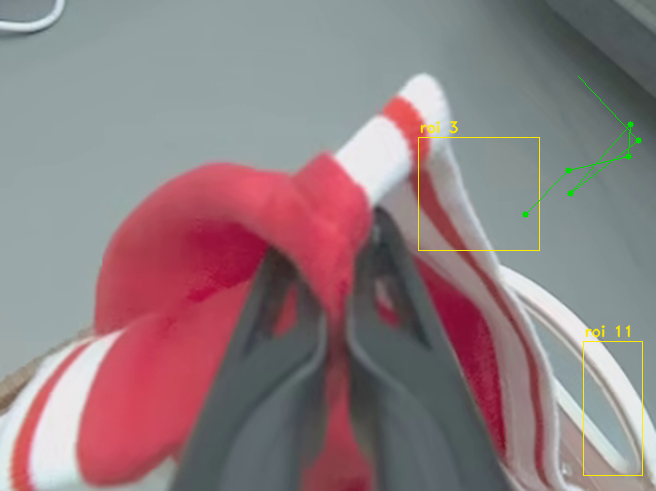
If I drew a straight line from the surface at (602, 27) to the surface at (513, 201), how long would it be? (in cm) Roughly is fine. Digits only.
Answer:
13
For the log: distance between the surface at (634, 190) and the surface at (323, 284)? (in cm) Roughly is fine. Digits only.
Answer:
51
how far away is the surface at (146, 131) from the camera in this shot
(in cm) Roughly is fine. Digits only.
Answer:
57
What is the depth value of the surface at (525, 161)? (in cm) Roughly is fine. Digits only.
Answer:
55
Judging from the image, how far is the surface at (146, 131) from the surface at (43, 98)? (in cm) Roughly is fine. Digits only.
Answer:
9
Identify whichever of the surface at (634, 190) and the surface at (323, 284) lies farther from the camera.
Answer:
surface at (634, 190)
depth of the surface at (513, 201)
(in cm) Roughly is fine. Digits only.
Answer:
54
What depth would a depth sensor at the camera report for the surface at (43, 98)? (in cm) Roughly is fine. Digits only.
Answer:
58
